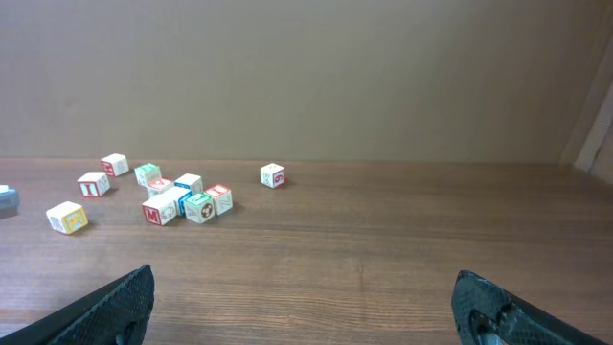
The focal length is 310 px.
The breadth of the green-sided wooden cube at column 198, row 202 is about 3.8 cm.
The red drawing at column 151, row 214 appears at a camera distance of 42.8 cm.
The camera's distance to the pale wooden cube at column 67, row 216 comes out to 40.6 cm.
The distance separating the green-sided wooden cube at column 198, row 202 and the red drawing at column 151, row 214 is roughly 6.7 cm.
